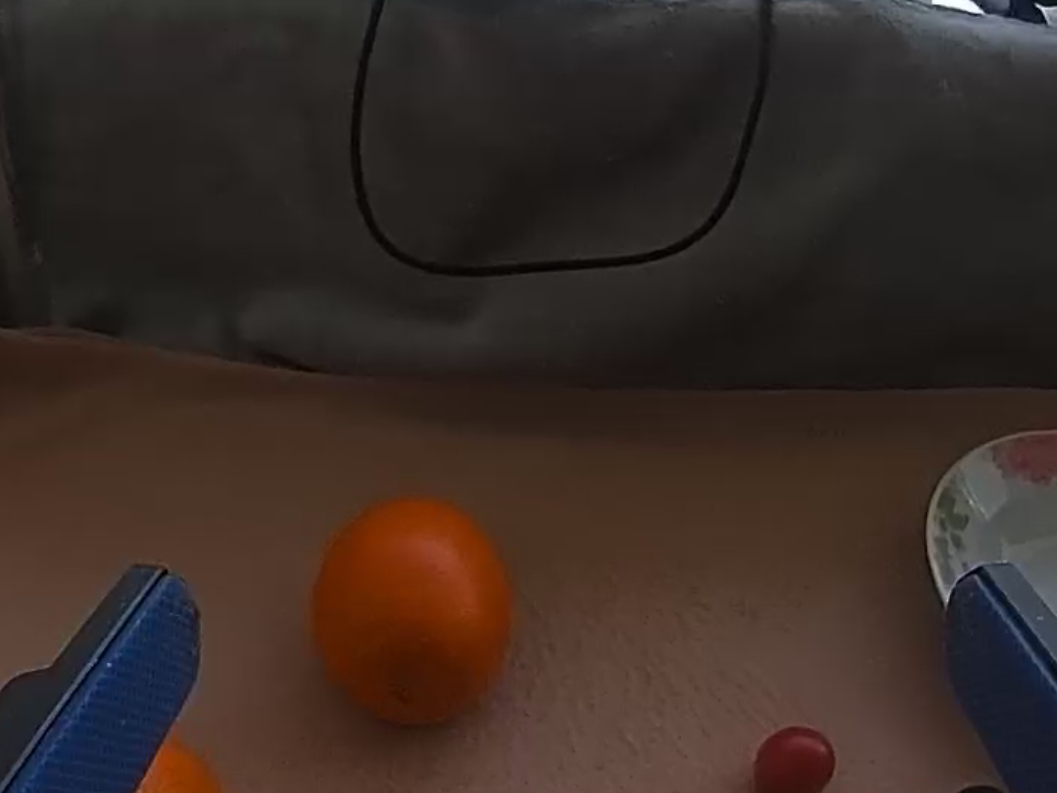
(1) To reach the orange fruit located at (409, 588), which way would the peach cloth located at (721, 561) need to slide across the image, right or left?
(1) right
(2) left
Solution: 2
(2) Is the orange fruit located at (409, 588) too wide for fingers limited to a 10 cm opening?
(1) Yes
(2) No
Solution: 2
